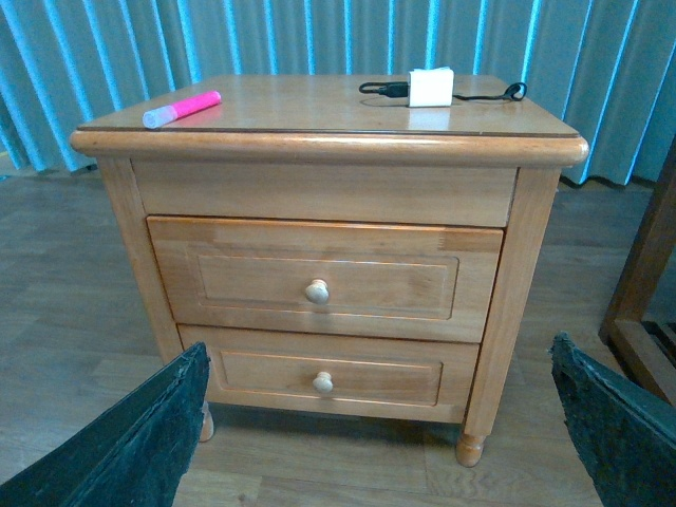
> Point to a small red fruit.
I don't see a small red fruit.
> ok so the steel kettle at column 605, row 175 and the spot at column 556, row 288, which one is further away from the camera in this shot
I don't see any steel kettle in this image.
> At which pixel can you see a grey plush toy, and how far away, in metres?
This image doesn't seem to have a grey plush toy in it.
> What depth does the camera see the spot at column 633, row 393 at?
It's 0.079 m away.
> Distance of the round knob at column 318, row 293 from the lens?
Close to 0.453 m.
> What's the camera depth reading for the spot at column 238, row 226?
0.443 m from the camera.
